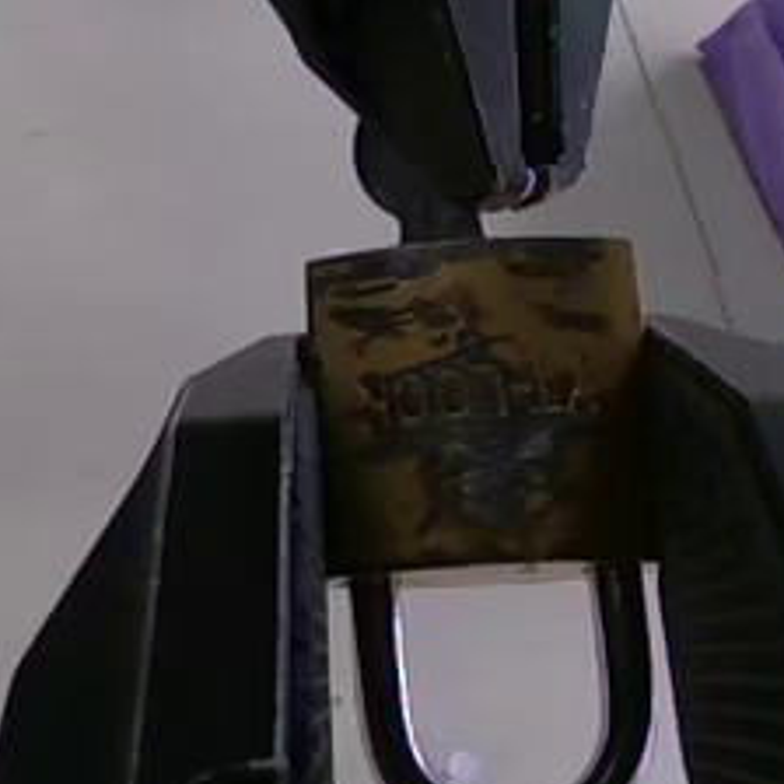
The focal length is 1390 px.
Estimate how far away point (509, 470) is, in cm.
9.3
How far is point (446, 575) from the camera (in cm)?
9.6
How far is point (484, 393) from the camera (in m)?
0.094
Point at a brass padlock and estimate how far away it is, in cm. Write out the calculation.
Pixel: (474, 358)
Edge pixels: (470, 241), (490, 566)
Apparent size = √((490 − 470)² + (566 − 241)²) = 326 px
Real size ≈ 2.3 cm
Distance from the camera = focal length × real size ÷ apparent size = 1390 × 2.3 ÷ 326 = 9.8 cm
